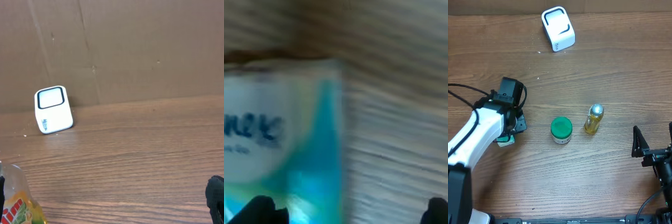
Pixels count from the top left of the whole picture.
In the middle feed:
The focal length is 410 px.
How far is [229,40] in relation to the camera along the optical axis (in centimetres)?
12.1

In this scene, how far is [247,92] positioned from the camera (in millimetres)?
101

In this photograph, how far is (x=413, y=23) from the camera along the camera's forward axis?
0.381 feet

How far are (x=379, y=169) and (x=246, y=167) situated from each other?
4.6 centimetres

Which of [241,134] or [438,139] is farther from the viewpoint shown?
[438,139]

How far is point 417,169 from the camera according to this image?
131 millimetres

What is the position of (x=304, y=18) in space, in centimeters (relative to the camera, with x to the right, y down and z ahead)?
(-0.9, -2.7, 11.7)

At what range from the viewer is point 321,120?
4.21 inches

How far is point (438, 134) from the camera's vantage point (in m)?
0.127

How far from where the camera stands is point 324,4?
116 mm

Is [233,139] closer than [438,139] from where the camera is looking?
Yes

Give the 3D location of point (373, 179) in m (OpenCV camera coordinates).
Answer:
(0.012, 0.021, 0.133)

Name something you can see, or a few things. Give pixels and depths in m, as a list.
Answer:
- tissue pack [236, 164]: 0.104 m

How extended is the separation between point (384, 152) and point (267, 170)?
4.1 centimetres

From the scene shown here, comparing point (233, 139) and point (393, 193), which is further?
point (393, 193)

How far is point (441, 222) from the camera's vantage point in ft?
0.265

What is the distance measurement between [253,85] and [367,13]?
4.0 centimetres
